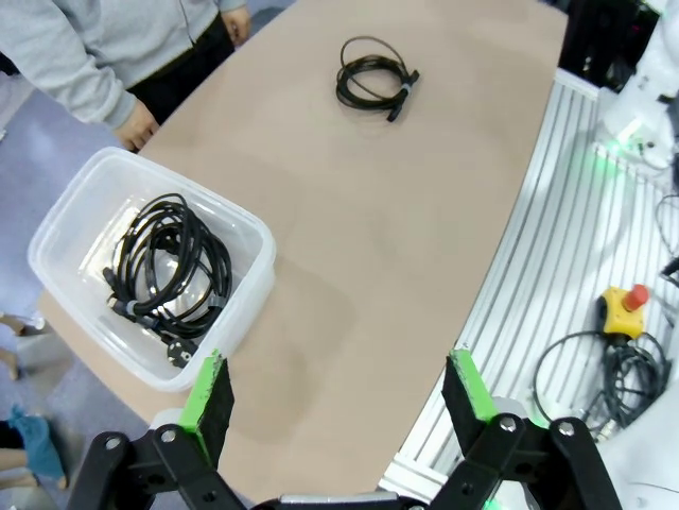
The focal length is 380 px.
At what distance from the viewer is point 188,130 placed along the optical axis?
61.2 cm

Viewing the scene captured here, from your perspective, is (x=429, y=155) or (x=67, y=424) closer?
(x=429, y=155)

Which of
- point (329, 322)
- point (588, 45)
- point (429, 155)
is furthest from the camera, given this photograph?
point (588, 45)

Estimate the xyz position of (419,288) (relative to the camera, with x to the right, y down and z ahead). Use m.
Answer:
(0.104, 0.032, 0.479)

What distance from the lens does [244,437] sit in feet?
1.387

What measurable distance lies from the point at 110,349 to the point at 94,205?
25.4 centimetres

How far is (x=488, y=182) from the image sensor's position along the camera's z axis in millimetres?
532

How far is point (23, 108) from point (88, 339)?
291.4 cm

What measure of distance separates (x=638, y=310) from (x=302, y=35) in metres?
0.819

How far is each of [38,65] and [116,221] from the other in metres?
0.342

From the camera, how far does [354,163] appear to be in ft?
1.831

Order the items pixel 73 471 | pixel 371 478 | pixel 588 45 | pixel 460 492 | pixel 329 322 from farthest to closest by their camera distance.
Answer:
pixel 588 45 → pixel 73 471 → pixel 329 322 → pixel 371 478 → pixel 460 492

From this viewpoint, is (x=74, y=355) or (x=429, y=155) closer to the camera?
(x=429, y=155)

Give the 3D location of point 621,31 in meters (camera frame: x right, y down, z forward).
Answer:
(1.333, -1.084, 1.204)

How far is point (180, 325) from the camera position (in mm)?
427

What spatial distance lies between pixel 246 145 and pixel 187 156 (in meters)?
0.104

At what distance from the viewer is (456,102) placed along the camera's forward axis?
59.5 cm

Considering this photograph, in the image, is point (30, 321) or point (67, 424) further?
point (30, 321)

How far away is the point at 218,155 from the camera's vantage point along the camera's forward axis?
22.98 inches

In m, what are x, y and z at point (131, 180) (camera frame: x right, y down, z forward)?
(-0.303, -0.122, 0.503)

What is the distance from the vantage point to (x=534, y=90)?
60.3cm

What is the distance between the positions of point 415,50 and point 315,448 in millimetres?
691

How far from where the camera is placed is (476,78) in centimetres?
61.8
